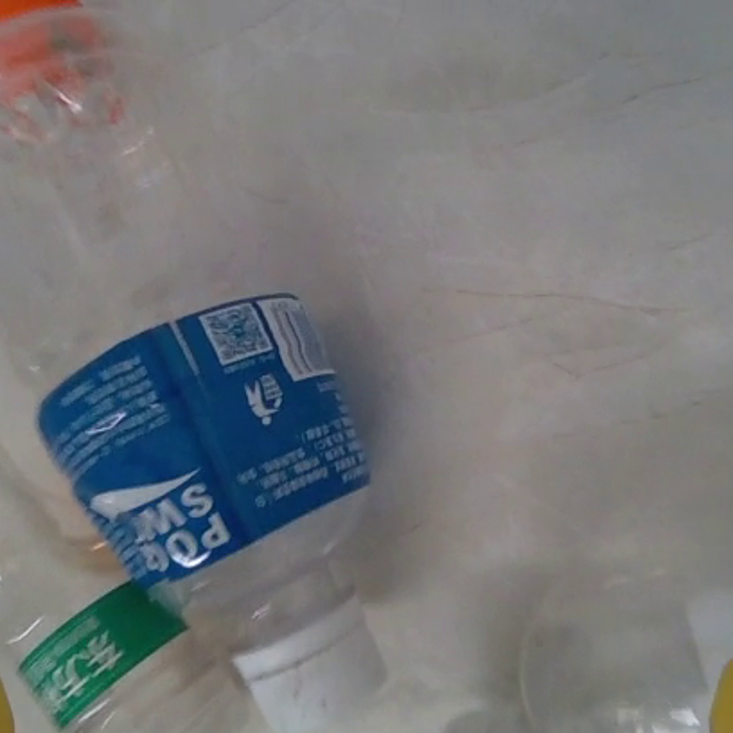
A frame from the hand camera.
Sliding a ruler held flat across the picture from its top edge downward, which of the green-labelled bottle at (88, 667) or the blue-labelled bottle at (212, 450) does the ruler reach first? -> The blue-labelled bottle.
Reading the image line by line, starting at the top like a page of text, which of the blue-labelled bottle at (212, 450) or the green-labelled bottle at (88, 667) comes earlier? -> The blue-labelled bottle.
After rotating the frame by 180°, which direction from the green-labelled bottle at (88, 667), left or right, would you look to find the blue-labelled bottle at (212, 450)? -> Left.
Would a rightward swipe starting at the blue-labelled bottle at (212, 450), as seen by the camera, head toward the green-labelled bottle at (88, 667)? -> No.
